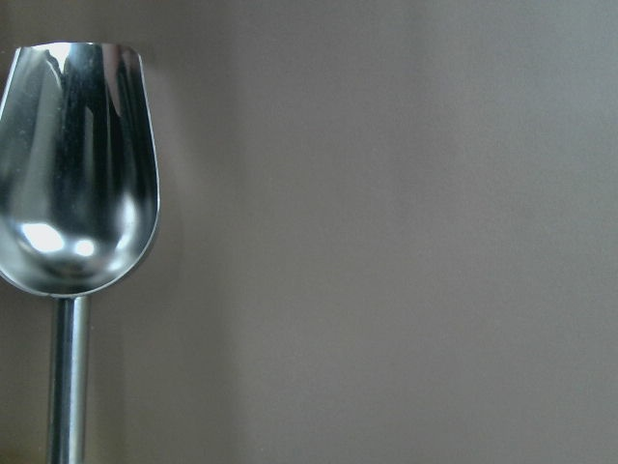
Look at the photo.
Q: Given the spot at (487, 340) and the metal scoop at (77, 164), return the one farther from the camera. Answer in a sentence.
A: From the camera's viewpoint, the farther of the spot at (487, 340) and the metal scoop at (77, 164) is the spot at (487, 340).
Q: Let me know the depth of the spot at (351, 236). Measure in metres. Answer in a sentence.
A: Looking through the camera, the spot at (351, 236) is about 0.289 m away.
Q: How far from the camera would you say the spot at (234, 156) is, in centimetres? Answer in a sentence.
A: From the viewpoint of this photo, the spot at (234, 156) is 28.2 cm away.
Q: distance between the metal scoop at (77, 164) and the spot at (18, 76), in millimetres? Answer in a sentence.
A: The metal scoop at (77, 164) and the spot at (18, 76) are 58 mm apart.
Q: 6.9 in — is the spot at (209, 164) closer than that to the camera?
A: no
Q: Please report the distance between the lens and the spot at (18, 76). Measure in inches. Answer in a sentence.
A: The distance from the camera to the spot at (18, 76) is 9.9 in.
